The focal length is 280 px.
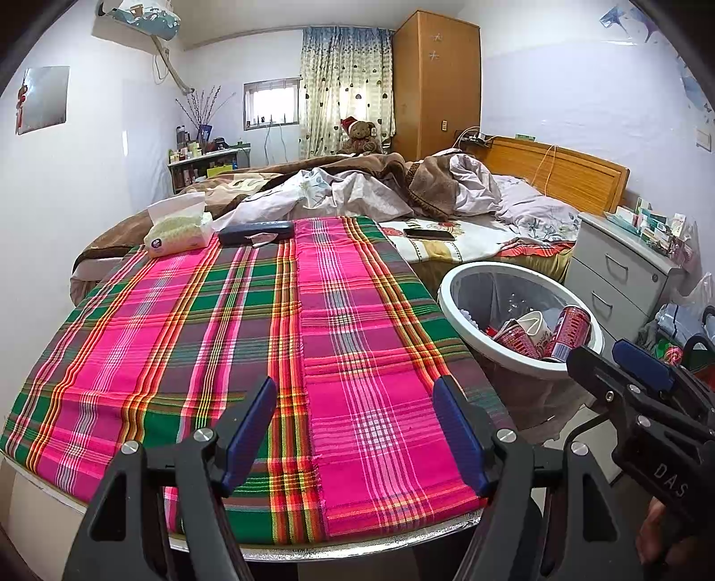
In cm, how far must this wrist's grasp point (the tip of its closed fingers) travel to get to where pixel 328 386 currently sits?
9.3

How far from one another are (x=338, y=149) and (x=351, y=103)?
0.523 m

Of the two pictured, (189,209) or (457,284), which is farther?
(189,209)

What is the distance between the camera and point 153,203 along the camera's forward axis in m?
1.696

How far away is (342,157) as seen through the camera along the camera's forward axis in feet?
4.874

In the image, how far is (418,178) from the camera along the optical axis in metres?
0.963

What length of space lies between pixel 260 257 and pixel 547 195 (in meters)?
1.461

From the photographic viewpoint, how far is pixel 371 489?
0.146 m

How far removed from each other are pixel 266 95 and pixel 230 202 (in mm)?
2371

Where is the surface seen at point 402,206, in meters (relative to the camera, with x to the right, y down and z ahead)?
(0.179, -0.376, 0.951)

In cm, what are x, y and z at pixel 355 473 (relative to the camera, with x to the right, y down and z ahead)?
(0.1, 10.6, 15.5)

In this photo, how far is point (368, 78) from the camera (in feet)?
6.564

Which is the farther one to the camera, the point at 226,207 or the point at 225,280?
the point at 226,207

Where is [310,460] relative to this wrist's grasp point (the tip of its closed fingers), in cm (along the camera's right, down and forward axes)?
(-2.9, 6.6, 3.2)

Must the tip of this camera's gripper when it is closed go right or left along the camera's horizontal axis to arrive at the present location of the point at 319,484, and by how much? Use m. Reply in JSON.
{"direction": "left", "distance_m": 0.022}

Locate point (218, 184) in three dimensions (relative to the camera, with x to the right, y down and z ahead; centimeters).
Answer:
(-78.4, -72.4, 134.7)

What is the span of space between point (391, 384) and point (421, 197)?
919 mm

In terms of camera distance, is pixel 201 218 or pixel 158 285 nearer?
pixel 158 285

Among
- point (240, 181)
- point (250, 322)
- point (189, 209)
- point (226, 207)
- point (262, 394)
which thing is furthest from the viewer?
point (240, 181)

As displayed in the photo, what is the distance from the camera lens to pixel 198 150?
6.411 ft

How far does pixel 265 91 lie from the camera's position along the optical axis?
6.641 feet

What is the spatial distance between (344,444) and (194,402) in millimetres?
129

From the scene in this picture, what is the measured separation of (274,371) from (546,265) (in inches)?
36.99

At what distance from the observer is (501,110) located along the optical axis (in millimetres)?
1402

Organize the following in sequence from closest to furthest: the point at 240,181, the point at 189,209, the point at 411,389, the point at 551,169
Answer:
the point at 411,389, the point at 189,209, the point at 551,169, the point at 240,181

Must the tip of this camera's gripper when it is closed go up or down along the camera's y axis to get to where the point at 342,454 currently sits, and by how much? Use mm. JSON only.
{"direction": "down", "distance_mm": 63}

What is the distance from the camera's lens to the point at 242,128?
2.153 meters
